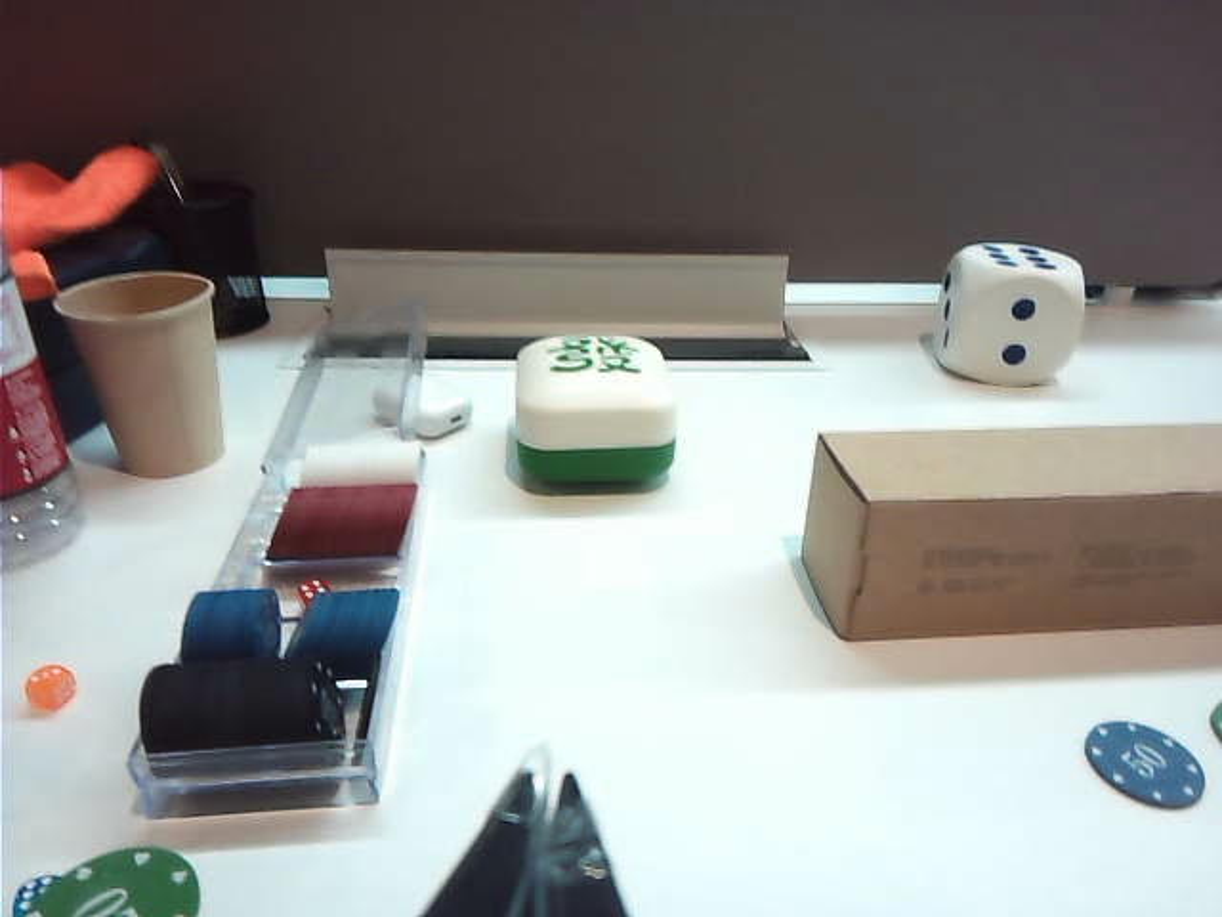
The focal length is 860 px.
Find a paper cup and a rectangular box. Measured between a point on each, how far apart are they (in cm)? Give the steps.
Paper cup: pixel (144, 369), depth ~ 43.4 cm
Rectangular box: pixel (1030, 528), depth ~ 35.0 cm
Gap across the image ~ 40.9 cm
Depth gap = 43.4 - 35.0 = 8.4 cm
Straight-line distance = sqrt(gap across the image**2 + depth gap**2) = sqrt(40.9**2 + 8.4**2) = 41.8 cm
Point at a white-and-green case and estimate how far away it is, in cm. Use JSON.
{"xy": [594, 409], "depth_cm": 44.2}
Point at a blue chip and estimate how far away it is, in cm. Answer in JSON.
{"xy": [1144, 765], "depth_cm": 30.9}
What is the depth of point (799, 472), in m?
0.494
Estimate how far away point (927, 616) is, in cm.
36.4
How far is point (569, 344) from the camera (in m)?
0.492
